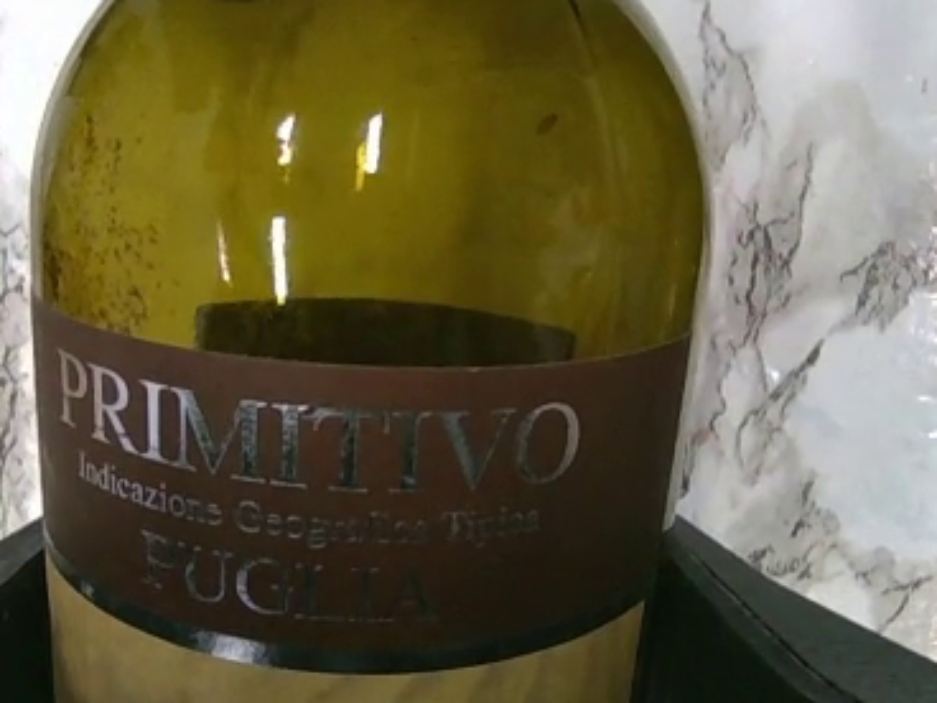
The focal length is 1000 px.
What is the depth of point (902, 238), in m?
0.216
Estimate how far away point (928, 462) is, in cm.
21.2
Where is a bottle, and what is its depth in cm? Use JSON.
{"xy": [367, 194], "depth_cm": 8.1}
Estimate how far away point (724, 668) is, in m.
0.102
